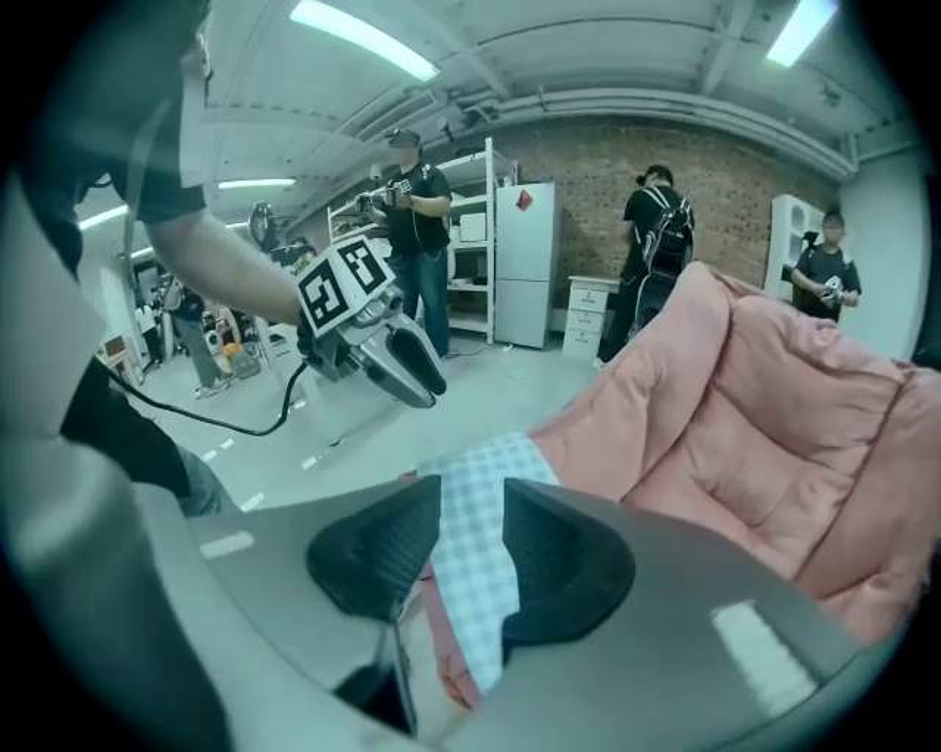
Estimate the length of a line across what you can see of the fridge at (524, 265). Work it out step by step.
True size ≈ 55.6 cm
Edge pixels: (496, 265), (557, 266)
Apparent size = √((557 - 496)² + (266 - 265)²) = 61 px
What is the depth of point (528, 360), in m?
1.97
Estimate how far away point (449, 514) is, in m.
0.21
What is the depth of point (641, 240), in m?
1.18
